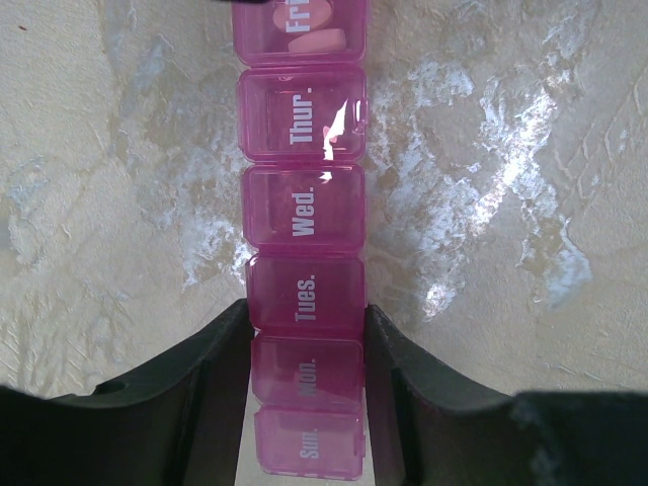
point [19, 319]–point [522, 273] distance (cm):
20.9
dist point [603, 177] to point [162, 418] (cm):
14.8
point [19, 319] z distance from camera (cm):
17.1
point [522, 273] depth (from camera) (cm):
14.3
